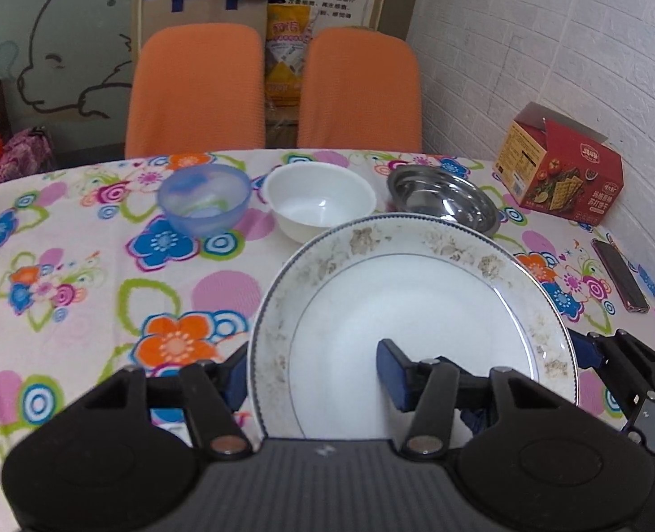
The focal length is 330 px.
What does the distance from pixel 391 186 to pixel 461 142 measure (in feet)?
2.405

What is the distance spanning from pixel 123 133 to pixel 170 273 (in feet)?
4.282

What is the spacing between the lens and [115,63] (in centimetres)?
95.4

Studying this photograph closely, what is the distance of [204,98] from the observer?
0.719m

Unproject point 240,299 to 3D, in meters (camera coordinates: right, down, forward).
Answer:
(-0.075, 0.029, 0.283)

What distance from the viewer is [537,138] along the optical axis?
0.437 meters

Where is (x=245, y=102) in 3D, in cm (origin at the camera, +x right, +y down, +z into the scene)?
(-20.2, -40.1, 73.6)

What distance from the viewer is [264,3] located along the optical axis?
0.811m

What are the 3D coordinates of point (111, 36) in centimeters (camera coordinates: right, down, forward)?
(-84.5, -89.5, 86.3)

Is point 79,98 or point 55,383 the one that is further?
point 79,98

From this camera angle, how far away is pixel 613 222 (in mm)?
478

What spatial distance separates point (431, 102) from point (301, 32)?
535 millimetres

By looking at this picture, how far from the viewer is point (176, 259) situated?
302 millimetres

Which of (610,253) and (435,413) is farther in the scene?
(610,253)

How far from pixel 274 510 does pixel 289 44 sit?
4.108 ft

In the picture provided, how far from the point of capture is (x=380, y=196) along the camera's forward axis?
0.423m

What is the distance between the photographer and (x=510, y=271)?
7.02 inches

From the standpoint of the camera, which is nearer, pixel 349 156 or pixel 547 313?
pixel 547 313

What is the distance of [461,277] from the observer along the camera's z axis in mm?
186

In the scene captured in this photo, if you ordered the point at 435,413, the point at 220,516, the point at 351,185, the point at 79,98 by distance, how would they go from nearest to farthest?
the point at 220,516 → the point at 435,413 → the point at 351,185 → the point at 79,98

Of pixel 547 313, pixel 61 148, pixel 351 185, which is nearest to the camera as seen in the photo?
pixel 547 313

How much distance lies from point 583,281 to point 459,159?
30.6cm

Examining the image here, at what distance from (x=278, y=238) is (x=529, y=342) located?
25.5cm
